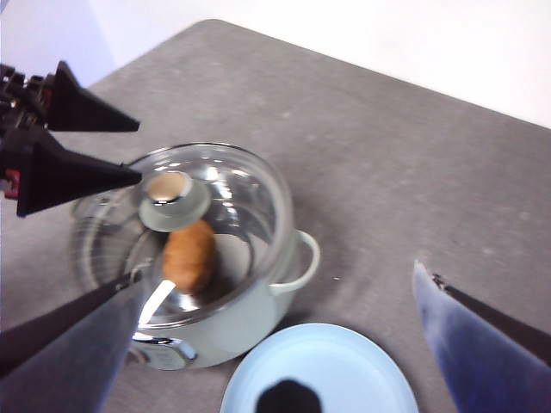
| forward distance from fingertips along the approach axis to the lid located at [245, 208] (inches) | 14.4 |
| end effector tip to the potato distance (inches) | 12.6 |
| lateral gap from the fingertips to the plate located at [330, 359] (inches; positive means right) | 0.4 |
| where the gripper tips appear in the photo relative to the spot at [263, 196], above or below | below |
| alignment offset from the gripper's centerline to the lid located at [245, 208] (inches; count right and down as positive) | -1.9, 4.7 |
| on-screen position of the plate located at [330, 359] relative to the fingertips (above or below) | below |
